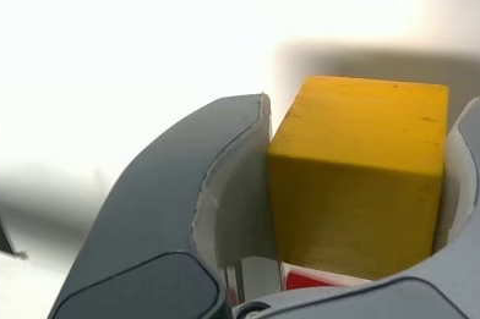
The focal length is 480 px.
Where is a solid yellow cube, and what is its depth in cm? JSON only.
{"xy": [355, 154], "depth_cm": 10.6}
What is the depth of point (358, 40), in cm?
17.5
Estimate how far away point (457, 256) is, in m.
0.065
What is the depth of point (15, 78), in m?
0.241
